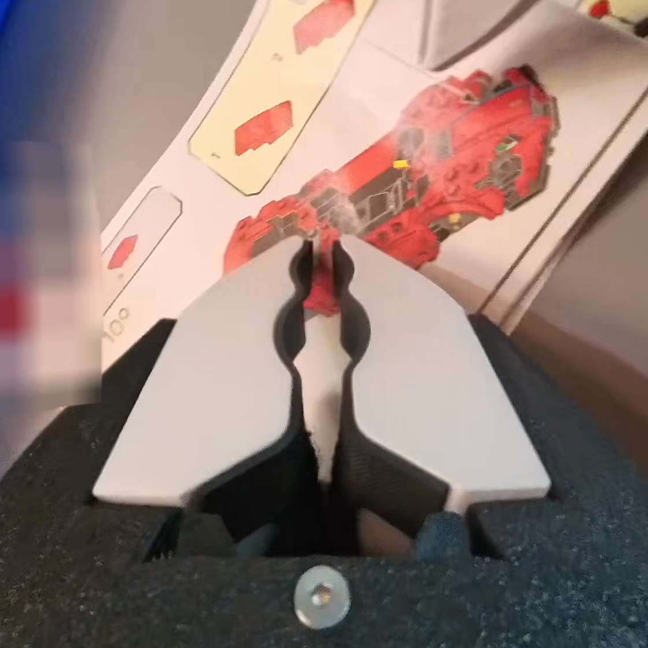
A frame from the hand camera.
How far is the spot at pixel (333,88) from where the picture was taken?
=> 0.148 m
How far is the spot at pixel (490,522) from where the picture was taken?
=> 0.064 m
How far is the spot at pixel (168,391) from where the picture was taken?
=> 0.081 m
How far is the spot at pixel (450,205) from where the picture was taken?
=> 0.137 m
